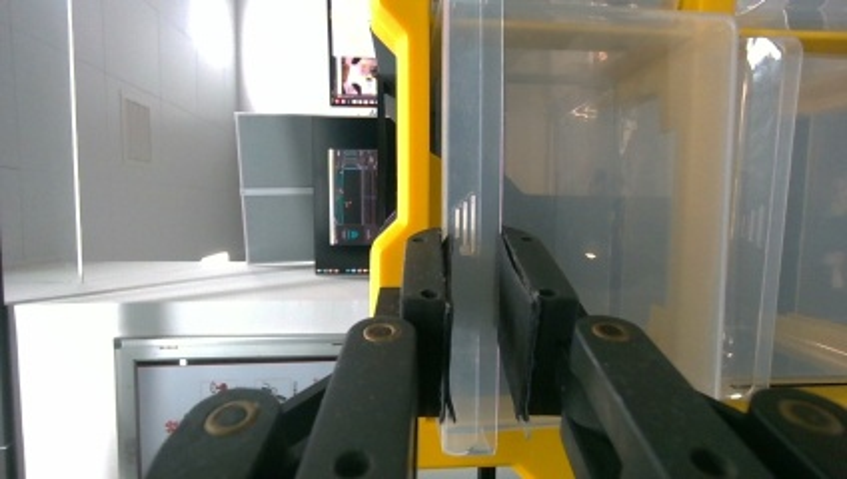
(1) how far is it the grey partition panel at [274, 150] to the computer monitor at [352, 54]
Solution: Estimated: 0.562 meters.
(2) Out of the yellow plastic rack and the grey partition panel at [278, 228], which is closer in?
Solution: The yellow plastic rack is nearer.
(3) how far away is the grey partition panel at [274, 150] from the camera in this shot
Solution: Roughly 1.874 meters from the viewpoint.
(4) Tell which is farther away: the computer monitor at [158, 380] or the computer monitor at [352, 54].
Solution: Looks like the computer monitor at [352, 54].
